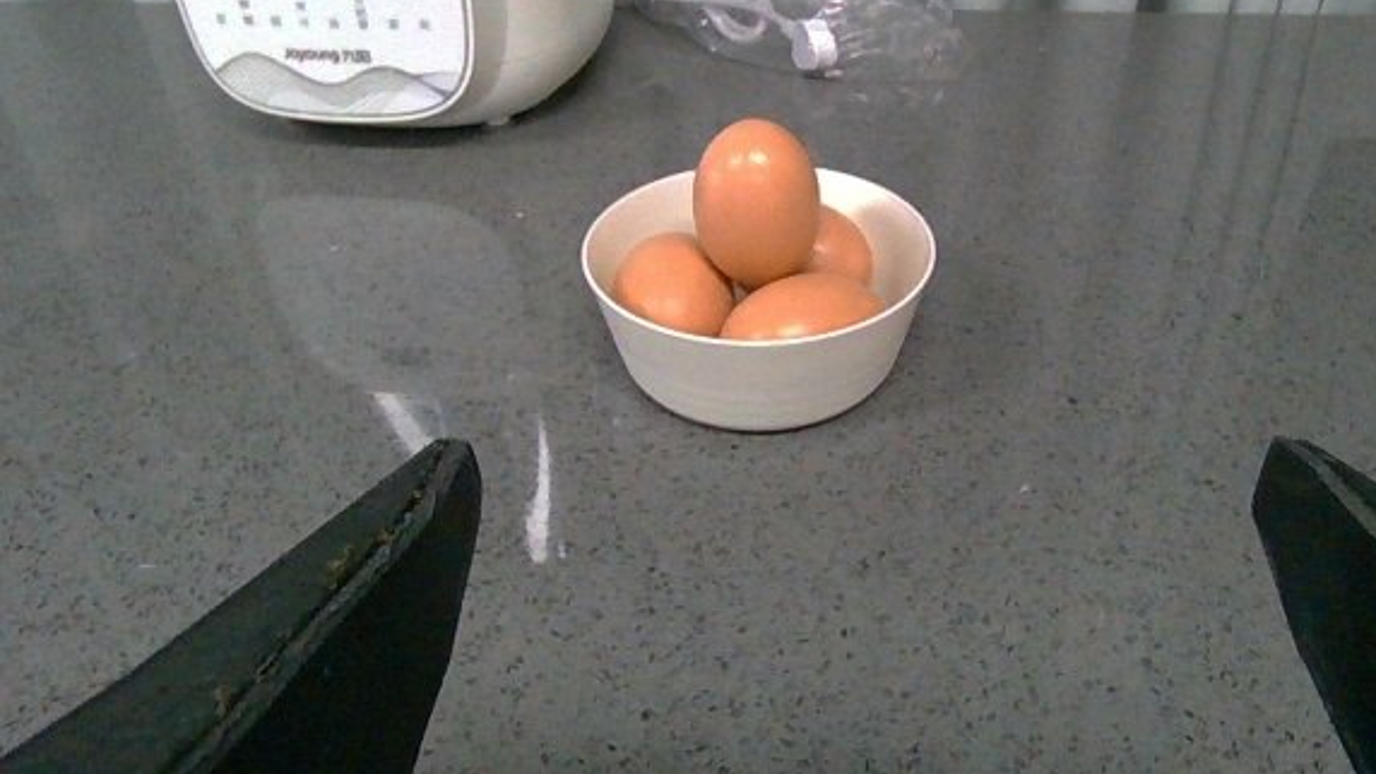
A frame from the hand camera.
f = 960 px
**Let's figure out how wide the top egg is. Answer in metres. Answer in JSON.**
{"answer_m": 0.040}

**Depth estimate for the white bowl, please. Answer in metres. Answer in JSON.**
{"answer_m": 0.288}

